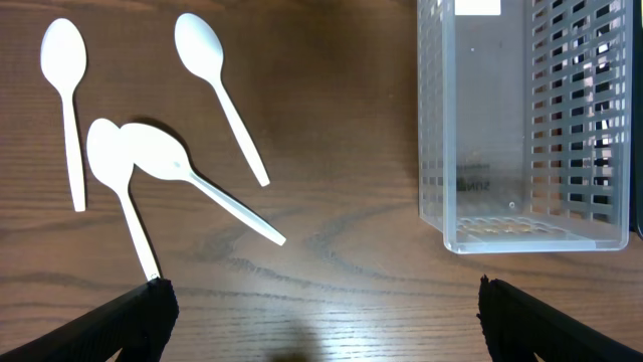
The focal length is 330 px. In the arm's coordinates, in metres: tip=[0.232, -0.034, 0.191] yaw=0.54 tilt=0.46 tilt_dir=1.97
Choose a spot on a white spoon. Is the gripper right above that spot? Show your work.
White spoon: pixel (63, 55)
Spot straight below the gripper: (306, 218)
Gap right in the image ≈ -0.213 m
Gap up in the image ≈ 0.141 m
Image right, in the arm's axes = (cos(yaw), sin(yaw)) = (cos(0.54), sin(0.54)) = (0.858, 0.514)
Image up, in the arm's axes = (-sin(yaw), cos(yaw)) = (-0.514, 0.858)
Move = gap right × image right + gap up × image up = -0.213 × (0.858, 0.514) + 0.141 × (-0.514, 0.858) = (-0.255, 0.011) m
Target = tip + move = (0.232, -0.034) + (-0.255, 0.011) = (-0.023, -0.023) m
Distance to move = √((-0.255)² + 0.011²) = 0.255 m
Lined up (within 0.02 m)? 0.255 ≥ 0.02, so no
